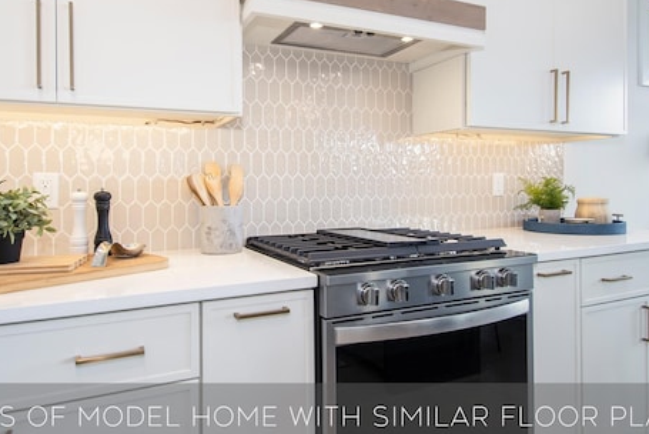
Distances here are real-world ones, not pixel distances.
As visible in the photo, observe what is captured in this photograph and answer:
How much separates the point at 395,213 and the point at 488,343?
0.77 m

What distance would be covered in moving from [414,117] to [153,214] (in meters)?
1.33

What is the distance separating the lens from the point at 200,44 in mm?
1335

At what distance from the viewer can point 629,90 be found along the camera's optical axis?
305 centimetres

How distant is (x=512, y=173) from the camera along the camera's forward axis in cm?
254

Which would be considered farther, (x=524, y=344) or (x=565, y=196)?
(x=565, y=196)

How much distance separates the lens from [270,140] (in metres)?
1.84

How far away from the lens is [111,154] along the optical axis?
1.53m

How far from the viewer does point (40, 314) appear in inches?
36.8

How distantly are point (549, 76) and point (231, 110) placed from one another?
1.59 meters

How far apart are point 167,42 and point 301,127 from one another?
756mm

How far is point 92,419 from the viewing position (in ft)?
3.37

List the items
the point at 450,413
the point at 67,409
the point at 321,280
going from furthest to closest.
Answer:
the point at 450,413 > the point at 321,280 > the point at 67,409

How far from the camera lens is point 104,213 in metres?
1.44

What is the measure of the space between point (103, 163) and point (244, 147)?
22.0 inches

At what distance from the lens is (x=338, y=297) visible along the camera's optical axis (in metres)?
1.26

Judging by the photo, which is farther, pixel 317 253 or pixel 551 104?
pixel 551 104

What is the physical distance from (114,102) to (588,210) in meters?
2.39

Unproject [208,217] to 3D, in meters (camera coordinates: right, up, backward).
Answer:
(-0.43, 0.00, -1.56)

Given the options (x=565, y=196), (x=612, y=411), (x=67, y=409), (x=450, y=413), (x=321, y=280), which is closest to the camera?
(x=67, y=409)

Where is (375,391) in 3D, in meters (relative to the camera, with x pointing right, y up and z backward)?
(0.15, -0.52, -1.37)

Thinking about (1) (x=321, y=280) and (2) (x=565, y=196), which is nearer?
(1) (x=321, y=280)

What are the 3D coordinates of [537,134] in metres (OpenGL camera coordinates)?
(1.07, 0.42, -2.29)
